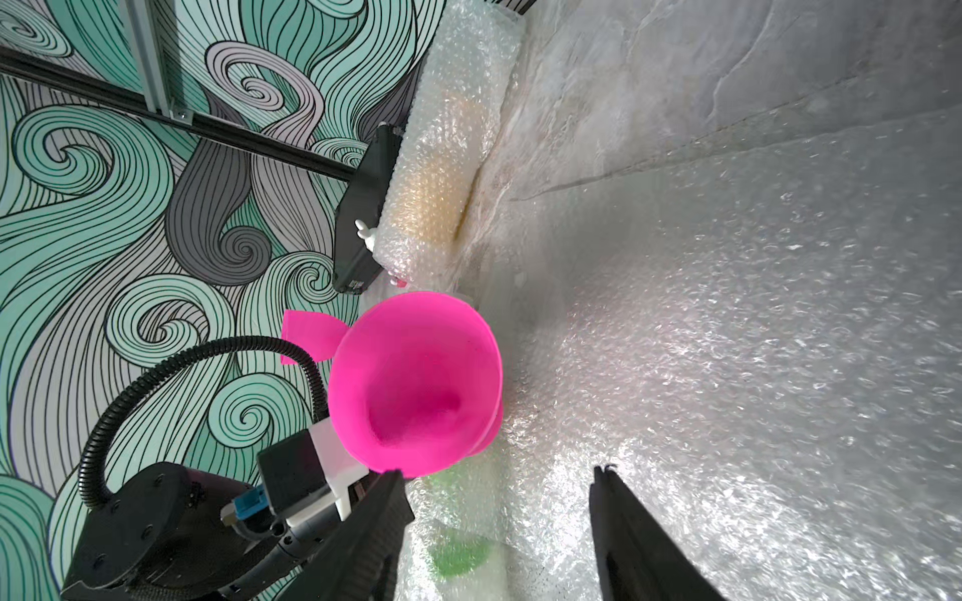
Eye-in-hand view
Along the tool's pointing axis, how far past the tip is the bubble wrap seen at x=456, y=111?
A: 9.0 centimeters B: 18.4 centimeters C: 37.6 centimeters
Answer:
C
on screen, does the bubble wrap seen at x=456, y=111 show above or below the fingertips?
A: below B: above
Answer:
B
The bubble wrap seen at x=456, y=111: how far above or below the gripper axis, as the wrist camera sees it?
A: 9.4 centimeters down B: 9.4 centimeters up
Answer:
B
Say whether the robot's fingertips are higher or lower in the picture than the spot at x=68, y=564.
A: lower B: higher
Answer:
B
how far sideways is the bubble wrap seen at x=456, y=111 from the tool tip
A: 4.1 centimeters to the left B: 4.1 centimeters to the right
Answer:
A
